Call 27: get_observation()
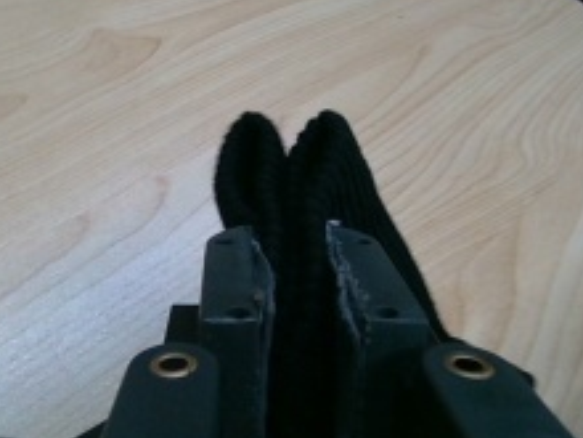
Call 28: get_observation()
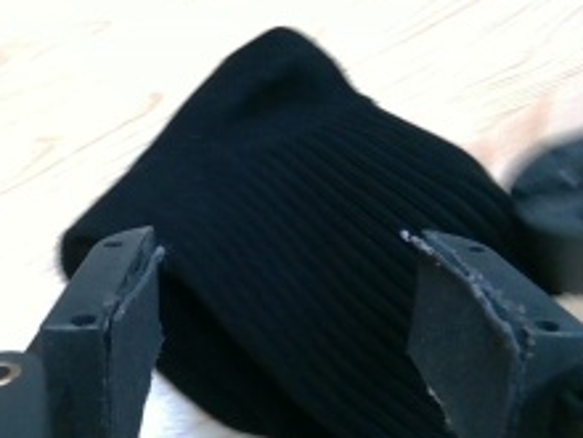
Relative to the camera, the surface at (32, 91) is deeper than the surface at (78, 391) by sixteen centimetres.
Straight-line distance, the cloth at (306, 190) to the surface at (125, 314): ten centimetres.
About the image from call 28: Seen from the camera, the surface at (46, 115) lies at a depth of twenty-two centimetres.
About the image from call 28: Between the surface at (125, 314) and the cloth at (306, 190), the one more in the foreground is the surface at (125, 314).
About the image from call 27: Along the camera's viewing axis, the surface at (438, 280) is twenty-three centimetres out.
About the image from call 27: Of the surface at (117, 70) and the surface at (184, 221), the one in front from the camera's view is the surface at (184, 221).
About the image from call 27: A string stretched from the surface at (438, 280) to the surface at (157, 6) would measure seventeen centimetres.
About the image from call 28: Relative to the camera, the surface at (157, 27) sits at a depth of twenty-seven centimetres.
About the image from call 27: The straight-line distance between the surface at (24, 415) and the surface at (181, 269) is seven centimetres.
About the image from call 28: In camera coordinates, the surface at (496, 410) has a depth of eight centimetres.
